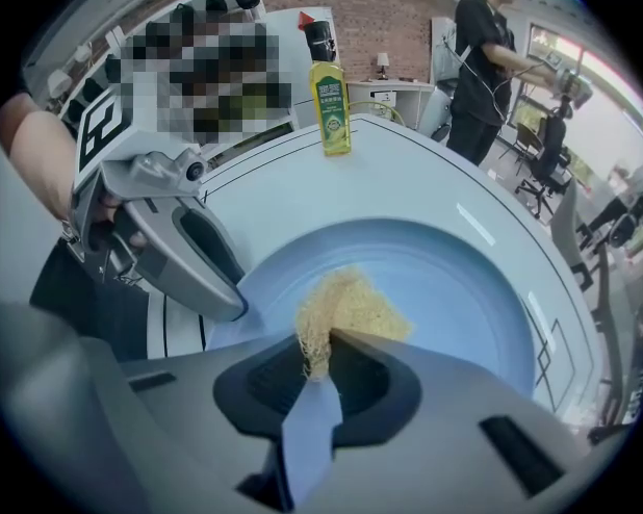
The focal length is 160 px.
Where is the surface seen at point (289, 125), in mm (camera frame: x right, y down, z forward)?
(-350, -1464, 1408)

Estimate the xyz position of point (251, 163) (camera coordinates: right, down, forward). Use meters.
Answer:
(-0.152, -0.202, 0.291)

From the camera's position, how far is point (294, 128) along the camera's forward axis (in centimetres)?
116.2

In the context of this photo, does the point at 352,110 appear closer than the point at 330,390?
No

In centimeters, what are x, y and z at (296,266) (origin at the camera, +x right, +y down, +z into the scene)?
(-2.3, 0.9, 13.8)

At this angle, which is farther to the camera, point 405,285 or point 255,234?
point 255,234

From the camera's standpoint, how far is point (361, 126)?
0.996 ft

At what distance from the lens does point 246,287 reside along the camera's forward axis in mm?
123

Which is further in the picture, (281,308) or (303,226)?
(303,226)

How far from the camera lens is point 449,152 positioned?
0.21 m

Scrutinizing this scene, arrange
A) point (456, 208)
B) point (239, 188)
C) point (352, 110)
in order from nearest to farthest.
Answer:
point (456, 208), point (239, 188), point (352, 110)

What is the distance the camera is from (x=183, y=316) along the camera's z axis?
149 mm

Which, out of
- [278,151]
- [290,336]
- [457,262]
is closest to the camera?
[290,336]

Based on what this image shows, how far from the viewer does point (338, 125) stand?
20.0cm

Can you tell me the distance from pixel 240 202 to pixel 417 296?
0.882 ft

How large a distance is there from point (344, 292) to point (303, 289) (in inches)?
1.53

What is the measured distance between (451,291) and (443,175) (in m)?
0.19

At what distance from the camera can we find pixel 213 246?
5.11 inches

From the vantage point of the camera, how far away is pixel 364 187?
0.20 meters

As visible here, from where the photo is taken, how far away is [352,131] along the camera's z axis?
0.29 meters

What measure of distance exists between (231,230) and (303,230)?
0.359ft

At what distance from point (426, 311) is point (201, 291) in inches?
6.31

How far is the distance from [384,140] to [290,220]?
0.25 m
